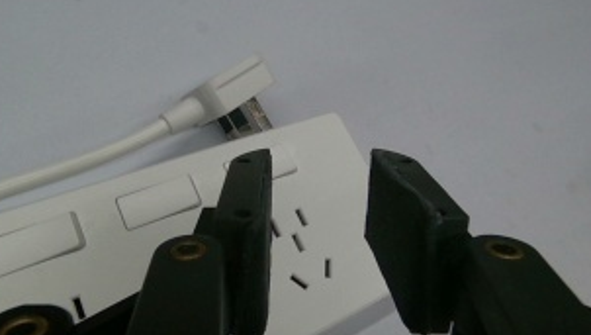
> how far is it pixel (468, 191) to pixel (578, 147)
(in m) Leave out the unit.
0.10
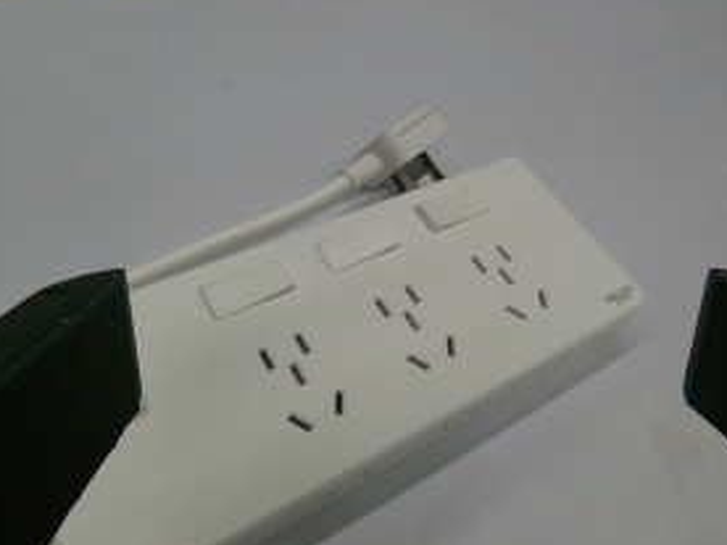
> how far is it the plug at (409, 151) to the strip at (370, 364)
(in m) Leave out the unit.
0.10
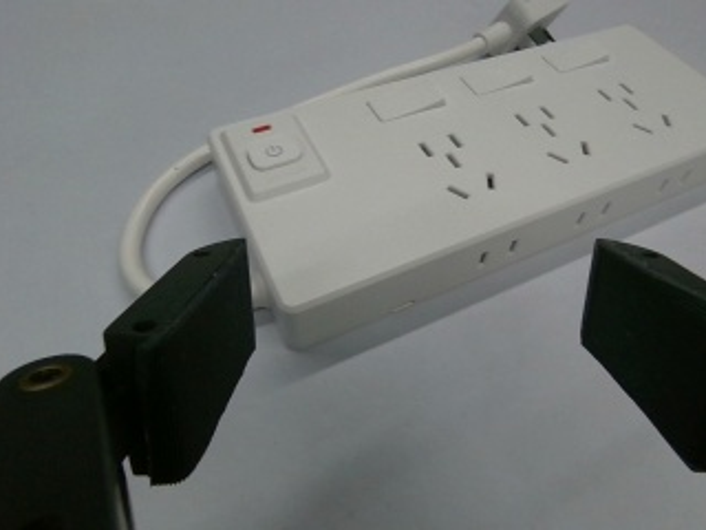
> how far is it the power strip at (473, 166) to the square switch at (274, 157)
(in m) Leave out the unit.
0.07
